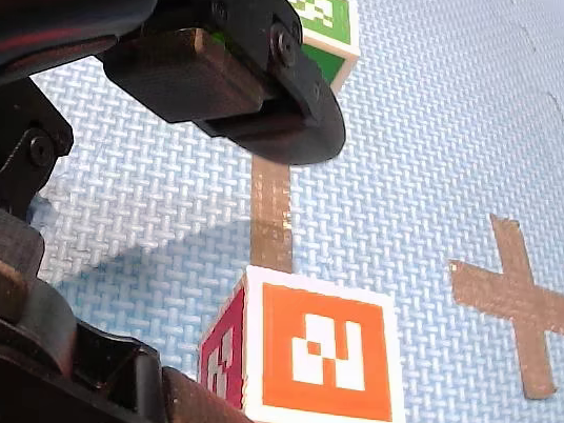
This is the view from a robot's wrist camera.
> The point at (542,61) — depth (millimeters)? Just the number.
357
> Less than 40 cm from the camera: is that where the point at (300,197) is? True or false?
true
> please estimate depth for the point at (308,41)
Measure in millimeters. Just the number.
221
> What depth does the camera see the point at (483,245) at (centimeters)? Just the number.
25.5
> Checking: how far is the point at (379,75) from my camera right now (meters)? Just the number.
0.289
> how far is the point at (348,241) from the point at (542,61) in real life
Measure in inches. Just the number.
8.0
